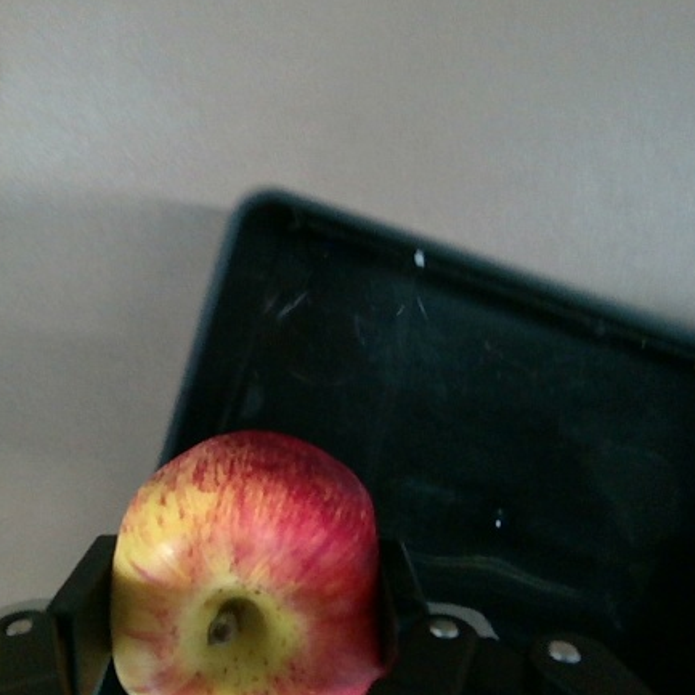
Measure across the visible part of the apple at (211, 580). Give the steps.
Actual span ≈ 5.8 cm
Edges: (113, 580), (377, 580)
Apparent span = 377 − 113 = 264 px
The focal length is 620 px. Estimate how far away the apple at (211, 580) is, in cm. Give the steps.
Depth = focal length × actual span ÷ apparent span = 620 × 5.8 ÷ 264 = 13.6 cm
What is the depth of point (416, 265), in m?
0.297
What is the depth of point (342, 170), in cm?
29.2
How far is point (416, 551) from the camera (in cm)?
32.8
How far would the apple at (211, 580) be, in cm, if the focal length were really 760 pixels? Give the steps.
Depth = focal length × actual span ÷ apparent span = 760 × 5.8 ÷ 264 = 16.7 cm
